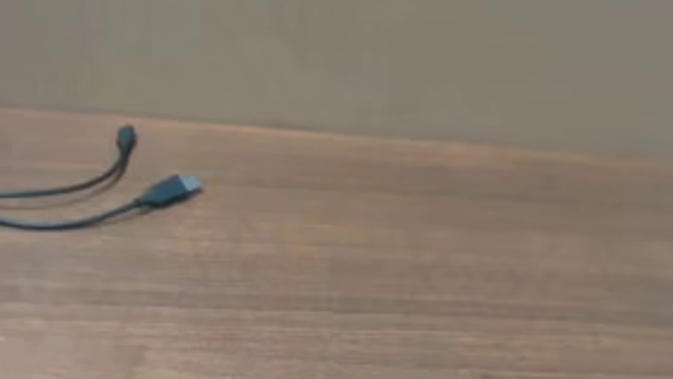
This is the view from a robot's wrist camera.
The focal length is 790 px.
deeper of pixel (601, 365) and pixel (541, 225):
Pixel (541, 225).
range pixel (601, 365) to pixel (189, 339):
8.2 inches.
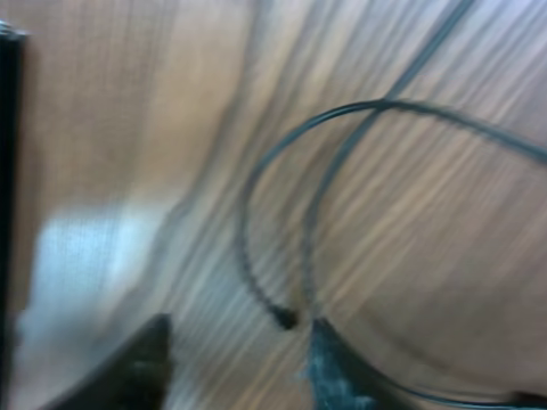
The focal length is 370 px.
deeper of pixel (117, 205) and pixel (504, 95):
Pixel (117, 205).
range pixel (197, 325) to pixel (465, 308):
6.3 inches.
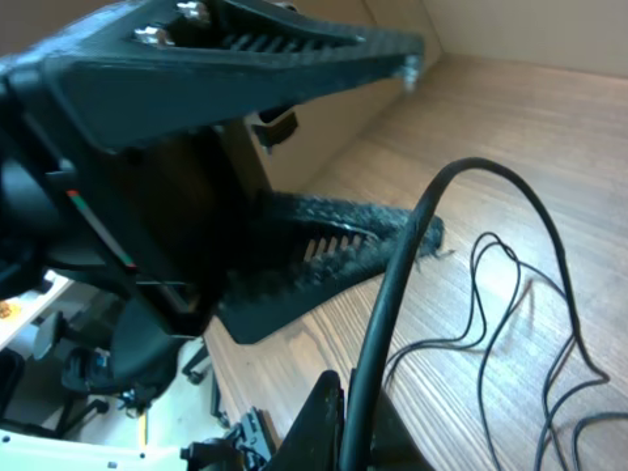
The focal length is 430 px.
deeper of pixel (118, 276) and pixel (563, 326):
Pixel (563, 326).
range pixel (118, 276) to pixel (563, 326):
18.1 inches.
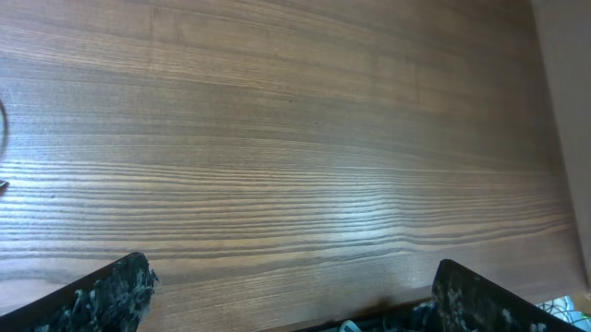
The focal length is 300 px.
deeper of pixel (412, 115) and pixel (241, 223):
Pixel (412, 115).
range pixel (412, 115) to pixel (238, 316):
17.9 inches.
